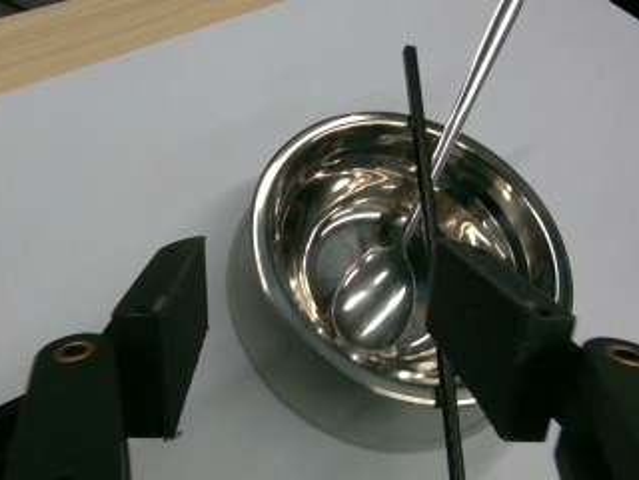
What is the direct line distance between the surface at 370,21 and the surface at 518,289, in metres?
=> 0.310 metres
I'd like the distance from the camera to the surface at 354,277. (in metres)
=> 0.208 metres
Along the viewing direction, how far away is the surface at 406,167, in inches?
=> 8.8 inches
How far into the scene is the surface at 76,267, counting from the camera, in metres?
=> 0.199 metres
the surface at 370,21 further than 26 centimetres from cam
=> Yes
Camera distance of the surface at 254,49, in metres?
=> 0.298 metres
